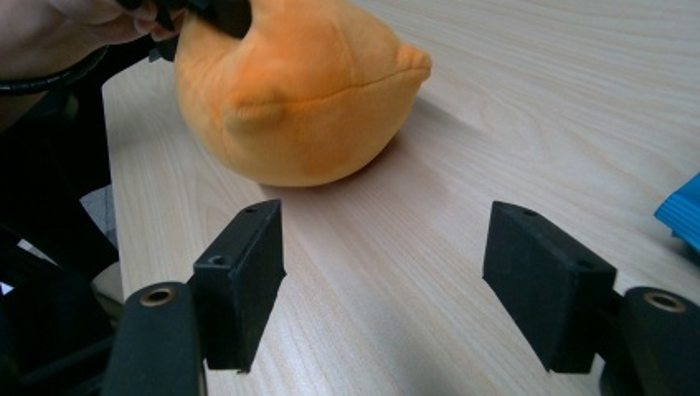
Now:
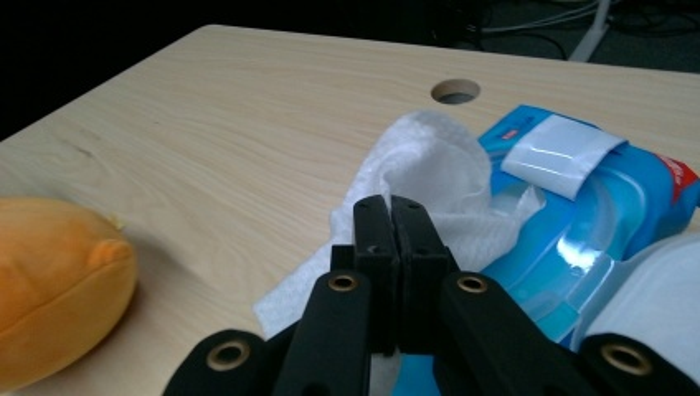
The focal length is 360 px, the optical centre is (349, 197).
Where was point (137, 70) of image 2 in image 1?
out of view
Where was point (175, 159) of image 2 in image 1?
[413, 18]
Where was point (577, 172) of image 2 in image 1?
out of view
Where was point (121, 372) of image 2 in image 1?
[378, 208]
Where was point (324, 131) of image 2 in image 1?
out of view
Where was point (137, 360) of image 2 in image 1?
[398, 200]
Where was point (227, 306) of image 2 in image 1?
[515, 162]
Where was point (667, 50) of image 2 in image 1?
out of view
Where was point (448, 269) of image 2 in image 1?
on the gripper
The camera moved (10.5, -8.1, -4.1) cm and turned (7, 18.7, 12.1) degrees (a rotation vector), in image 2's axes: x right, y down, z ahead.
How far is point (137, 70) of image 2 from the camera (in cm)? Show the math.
In image 1: out of view, so can't triangulate
Estimated depth ≈ 60.3 cm
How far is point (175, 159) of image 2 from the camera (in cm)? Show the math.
In image 1: (413, 18)
Lens distortion: small
Corrected for the turn = (413, 18) rotated by (-7, -18.7, -12.1) degrees = (262, 72)
Disparity in x = 262 - 175 = 87 px
Pixels from centre = 262 - 349 = -87 px
Depth = (focal length × move right - pixels from centre × move ahead) / disparity = (360 × 10.5 - (-87) × (-4.1)) / 87 = (3780 - 356.7) / 87 = 3423.3 / 87 = 39.3 cm
